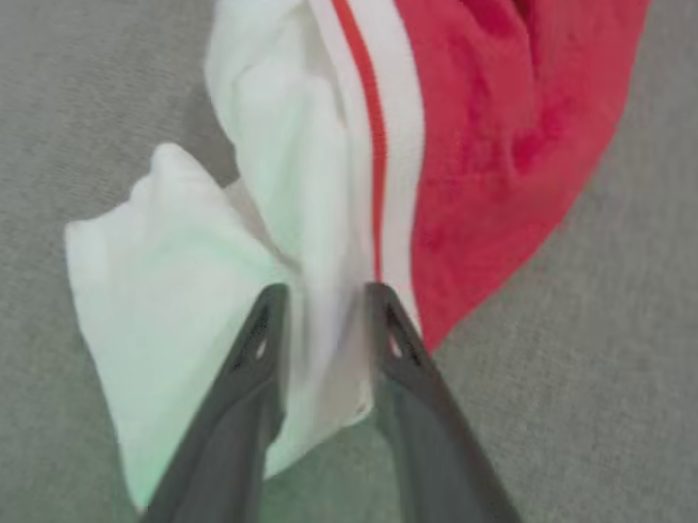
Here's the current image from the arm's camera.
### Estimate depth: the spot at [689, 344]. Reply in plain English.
Looks like 140 mm.

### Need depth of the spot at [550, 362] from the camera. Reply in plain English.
Around 140 mm.

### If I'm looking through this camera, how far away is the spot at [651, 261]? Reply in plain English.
About 145 mm from the camera.

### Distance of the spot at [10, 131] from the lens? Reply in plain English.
The depth is 174 mm.

